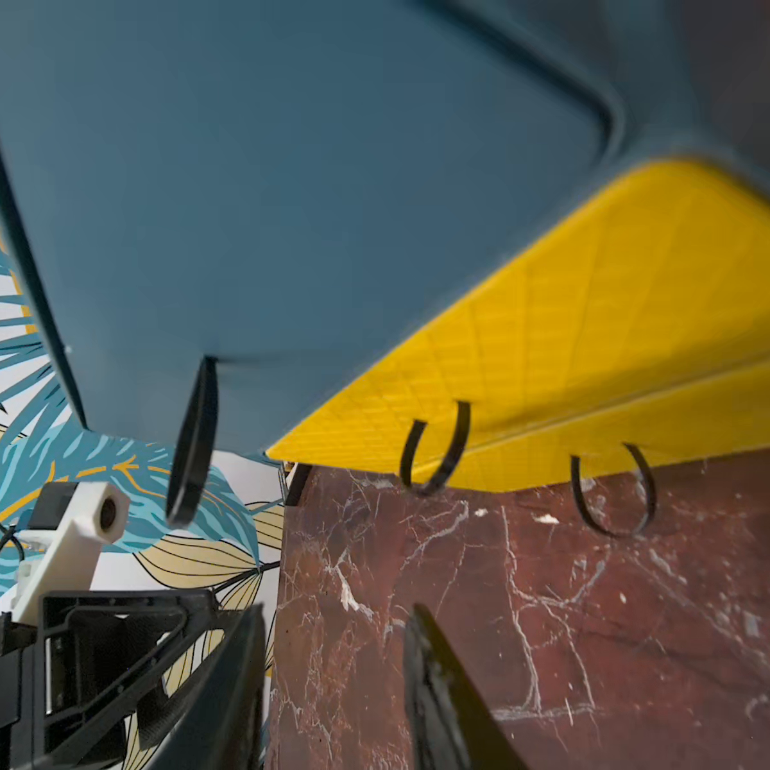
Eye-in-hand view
If I wanted my jaws lined up with the pulls located at (610,489), how far would I slide sideways?
Right 12.9 centimetres.
What's the range from the camera to the pulls located at (610,489)?
20.2 centimetres.
